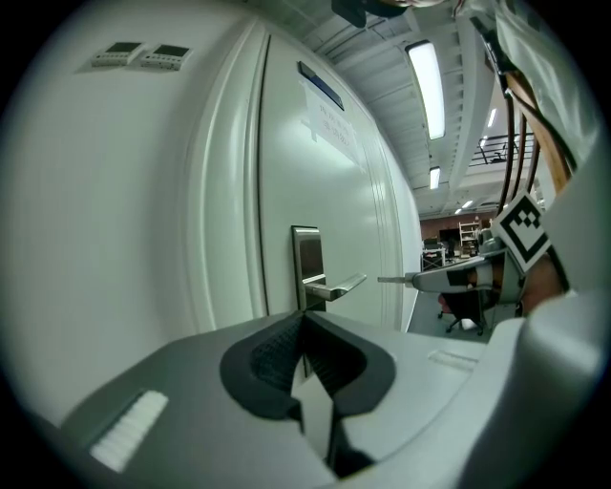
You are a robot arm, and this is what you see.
Question: The spot at pixel (235, 167) to the handle seen at (344, 286), how far?
Answer: Around 0.265 metres.

Question: What depth would a depth sensor at the camera report for the spot at pixel (334, 127)?
Answer: It's roughly 0.406 metres from the lens.

Question: Who's farther from the camera here, the handle seen at (344, 286) or the spot at pixel (294, 313)?
Answer: It would be the handle seen at (344, 286).

Question: Please estimate how far the spot at pixel (212, 250) lies from the spot at pixel (294, 313).
Answer: Best guess: 0.120 metres.

